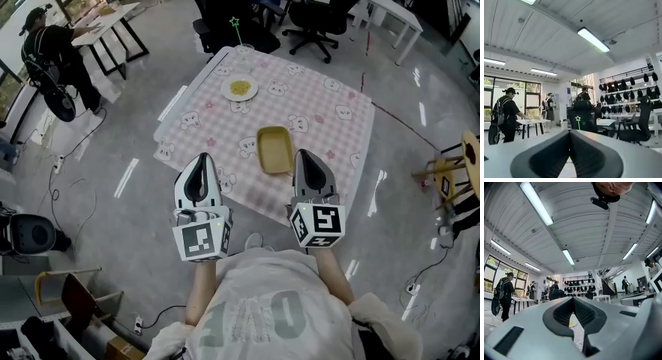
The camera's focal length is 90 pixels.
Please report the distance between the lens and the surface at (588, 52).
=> 3.38 metres
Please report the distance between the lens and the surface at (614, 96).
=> 3.35 metres
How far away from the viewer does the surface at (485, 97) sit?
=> 3.45 metres
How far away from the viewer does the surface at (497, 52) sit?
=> 2.43 metres
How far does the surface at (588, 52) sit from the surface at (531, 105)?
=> 4.11 metres
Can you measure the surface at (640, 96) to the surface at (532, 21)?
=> 3.79 metres
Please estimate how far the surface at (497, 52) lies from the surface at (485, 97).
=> 2.59 metres
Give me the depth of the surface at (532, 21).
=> 1.75 metres
